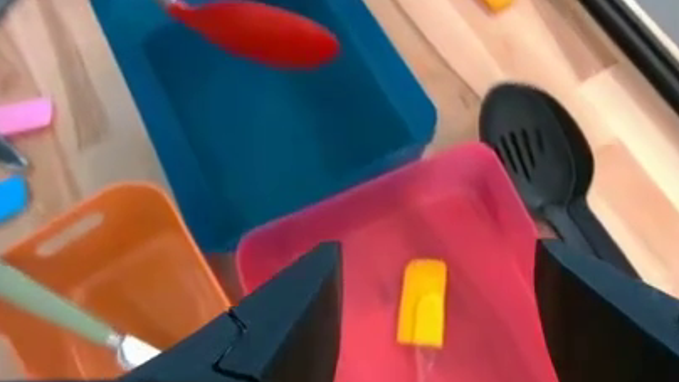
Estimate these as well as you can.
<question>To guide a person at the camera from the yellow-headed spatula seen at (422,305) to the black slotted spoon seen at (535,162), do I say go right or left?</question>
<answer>right</answer>
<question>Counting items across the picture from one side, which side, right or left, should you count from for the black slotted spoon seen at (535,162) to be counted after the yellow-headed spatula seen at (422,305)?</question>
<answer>left</answer>
